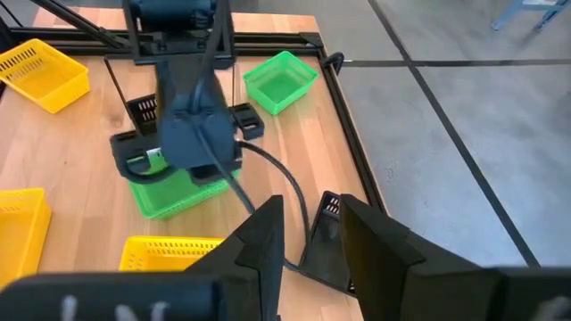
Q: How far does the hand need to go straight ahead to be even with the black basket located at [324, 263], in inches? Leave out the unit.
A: 13
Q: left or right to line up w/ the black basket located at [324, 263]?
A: right
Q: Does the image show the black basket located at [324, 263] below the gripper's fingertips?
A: yes
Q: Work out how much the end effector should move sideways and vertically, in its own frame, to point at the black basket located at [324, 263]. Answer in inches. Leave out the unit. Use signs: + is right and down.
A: [2, 12]
